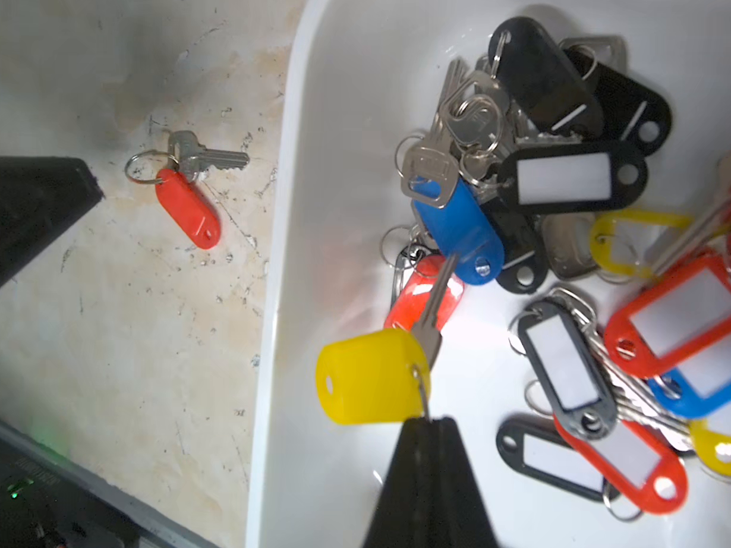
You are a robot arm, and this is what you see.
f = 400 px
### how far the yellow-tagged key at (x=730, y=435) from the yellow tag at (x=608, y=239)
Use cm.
7.1 cm

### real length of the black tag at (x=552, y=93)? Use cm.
4.7 cm

